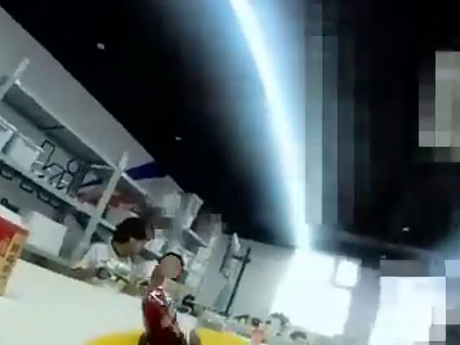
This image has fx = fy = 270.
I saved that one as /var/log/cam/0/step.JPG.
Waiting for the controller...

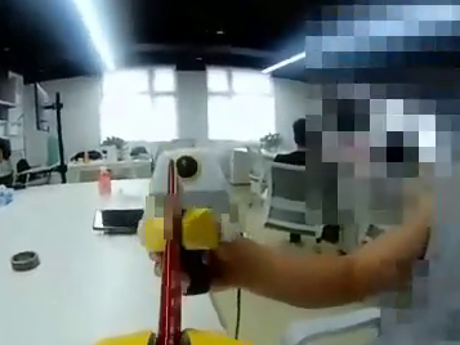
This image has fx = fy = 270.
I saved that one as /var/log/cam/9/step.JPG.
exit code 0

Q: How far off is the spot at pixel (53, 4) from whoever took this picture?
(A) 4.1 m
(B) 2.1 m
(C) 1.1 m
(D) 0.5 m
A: (B) 2.1 m
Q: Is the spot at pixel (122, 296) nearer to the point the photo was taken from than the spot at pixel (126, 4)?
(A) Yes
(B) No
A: (A) Yes
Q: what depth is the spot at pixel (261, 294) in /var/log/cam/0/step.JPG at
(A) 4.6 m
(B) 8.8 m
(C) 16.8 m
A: (A) 4.6 m
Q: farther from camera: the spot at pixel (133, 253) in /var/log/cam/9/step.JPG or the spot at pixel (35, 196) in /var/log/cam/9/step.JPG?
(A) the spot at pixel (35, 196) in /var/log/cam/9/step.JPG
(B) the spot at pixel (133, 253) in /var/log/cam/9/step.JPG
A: (A) the spot at pixel (35, 196) in /var/log/cam/9/step.JPG
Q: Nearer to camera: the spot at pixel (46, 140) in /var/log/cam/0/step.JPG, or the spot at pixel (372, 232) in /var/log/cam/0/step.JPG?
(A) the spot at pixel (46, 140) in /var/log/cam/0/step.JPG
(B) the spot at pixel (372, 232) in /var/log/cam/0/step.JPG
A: (A) the spot at pixel (46, 140) in /var/log/cam/0/step.JPG
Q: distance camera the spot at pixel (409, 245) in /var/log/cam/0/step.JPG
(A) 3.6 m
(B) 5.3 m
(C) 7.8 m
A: (A) 3.6 m
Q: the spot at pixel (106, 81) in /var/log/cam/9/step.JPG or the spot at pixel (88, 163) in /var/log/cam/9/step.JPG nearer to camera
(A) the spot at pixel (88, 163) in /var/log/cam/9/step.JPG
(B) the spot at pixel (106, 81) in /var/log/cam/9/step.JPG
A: (A) the spot at pixel (88, 163) in /var/log/cam/9/step.JPG
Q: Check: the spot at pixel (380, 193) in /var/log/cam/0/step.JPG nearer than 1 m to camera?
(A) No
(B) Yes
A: (A) No
